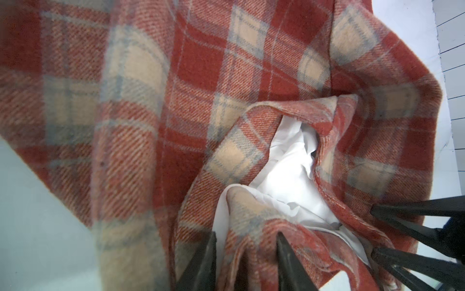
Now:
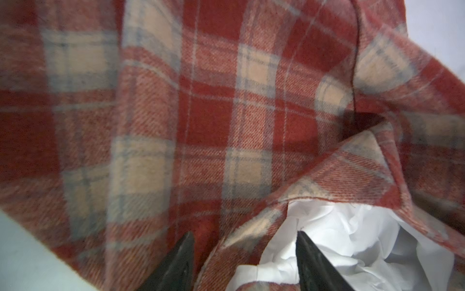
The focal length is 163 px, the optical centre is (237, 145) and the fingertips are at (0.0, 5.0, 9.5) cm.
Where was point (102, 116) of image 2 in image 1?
[93, 36]
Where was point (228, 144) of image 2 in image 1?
[217, 89]
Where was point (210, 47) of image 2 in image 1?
[206, 0]
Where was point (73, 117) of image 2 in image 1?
[62, 28]
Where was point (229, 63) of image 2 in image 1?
[223, 18]
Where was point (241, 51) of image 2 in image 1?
[235, 11]
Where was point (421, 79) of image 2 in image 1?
[382, 47]
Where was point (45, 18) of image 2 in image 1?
out of view
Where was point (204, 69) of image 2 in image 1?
[199, 17]
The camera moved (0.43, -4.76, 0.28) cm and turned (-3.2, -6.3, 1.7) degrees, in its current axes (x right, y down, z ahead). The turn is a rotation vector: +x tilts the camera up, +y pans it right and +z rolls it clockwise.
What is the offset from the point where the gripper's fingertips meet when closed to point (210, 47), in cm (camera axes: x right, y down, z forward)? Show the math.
Match in image 1: (206, 0)
Lens distortion: small, but non-square pixels can throw off triangulation
Depth ≈ 12.4 cm
Right of the camera ≈ -2.1 cm
Down from the camera ≈ -7.0 cm
Offset = (right, down, depth) − fingertips = (-2.1, -7.0, 12.4) − (0.0, 5.0, 9.5) = (-2.1, -12.0, 2.9) cm
Between the fingers? no
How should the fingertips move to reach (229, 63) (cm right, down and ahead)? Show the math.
Match in image 1: (223, 18)
Lens distortion: small
Without the rotation = (223, 18) rotated by (3.2, 6.3, -1.7) degrees = (237, 4)
Parallax in y = 4 − 63 = -59 px
Pixels from centre = 4 − 145 = -141 px
Depth = (focal length × move down − pixels from centre × move ahead) ÷ parallax = (163 × (-4.76) − (-141) × 0.28) ÷ (-59) = (-775.88 − (-39.48)) ÷ (-59) = -736.4 ÷ (-59) = 12.5 cm
Right of the camera ≈ -0.7 cm
Down from the camera ≈ -5.9 cm
Offset = (right, down, depth) − fingertips = (-0.7, -5.9, 12.5) − (0.0, 5.0, 9.5) = (-0.7, -10.9, 3.0) cm
Between the fingers? no
